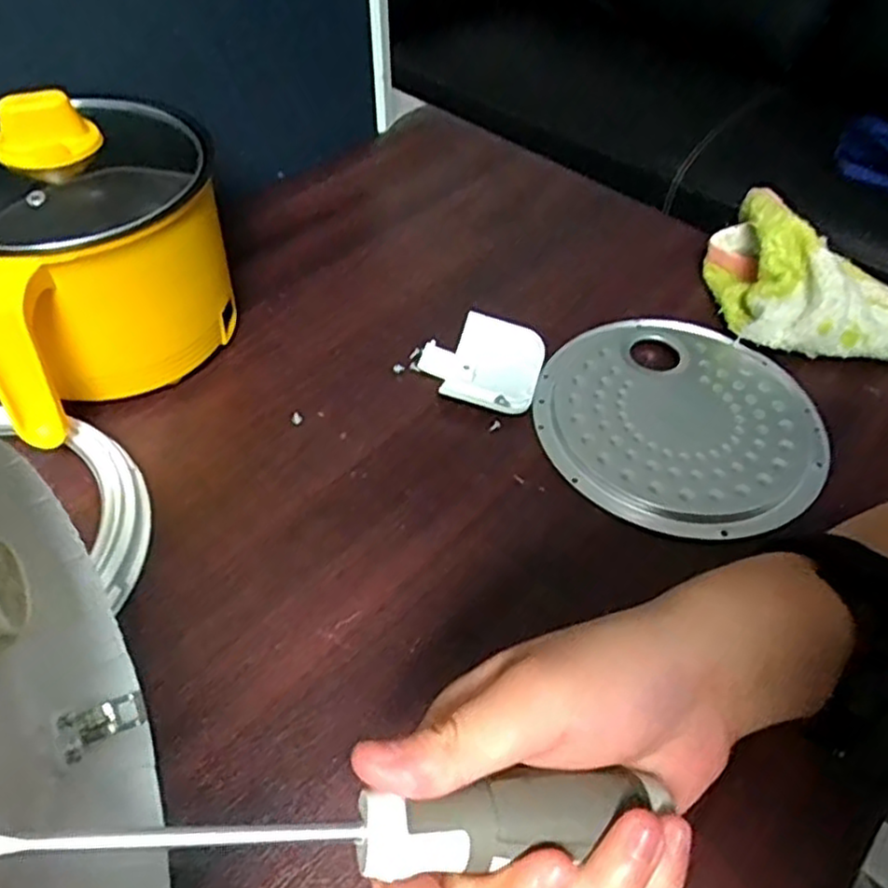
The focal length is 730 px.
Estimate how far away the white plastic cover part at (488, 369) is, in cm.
49.3
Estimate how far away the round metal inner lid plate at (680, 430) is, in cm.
47.0
